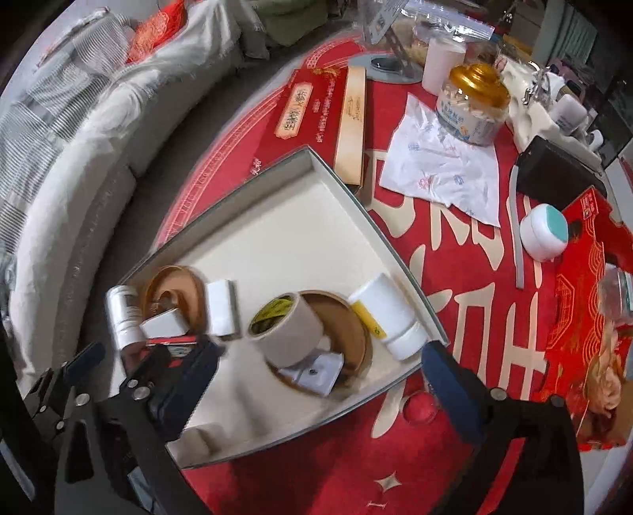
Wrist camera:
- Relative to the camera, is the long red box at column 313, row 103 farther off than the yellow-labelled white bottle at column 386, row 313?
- Yes.
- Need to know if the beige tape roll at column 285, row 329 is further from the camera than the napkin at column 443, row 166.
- No.
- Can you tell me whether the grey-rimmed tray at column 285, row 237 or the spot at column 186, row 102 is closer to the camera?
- The grey-rimmed tray at column 285, row 237, I think.
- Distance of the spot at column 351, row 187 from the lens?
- Estimated at 9.2 inches.
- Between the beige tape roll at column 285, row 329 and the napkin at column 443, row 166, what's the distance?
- Straight line: 10.1 inches.
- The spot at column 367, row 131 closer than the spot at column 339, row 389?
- No.
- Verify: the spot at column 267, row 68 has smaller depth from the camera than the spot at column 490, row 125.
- No.
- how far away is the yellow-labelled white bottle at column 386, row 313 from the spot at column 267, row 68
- Straight line: 63.5 inches.
